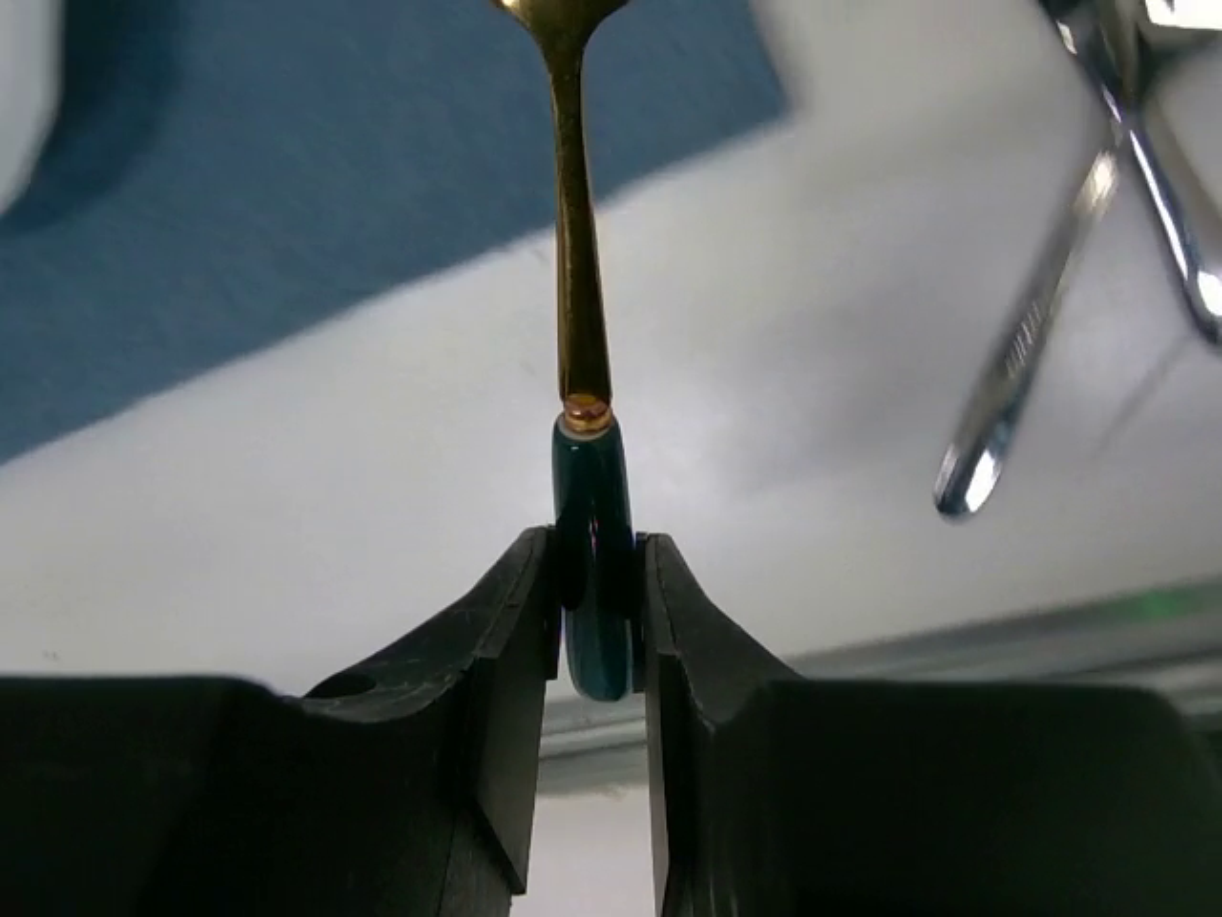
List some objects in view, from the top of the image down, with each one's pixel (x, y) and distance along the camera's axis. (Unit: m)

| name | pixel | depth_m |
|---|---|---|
| silver metal utensil | [1104, 37] | 0.174 |
| blue placemat | [216, 182] | 0.228 |
| silver metal utensil | [974, 459] | 0.228 |

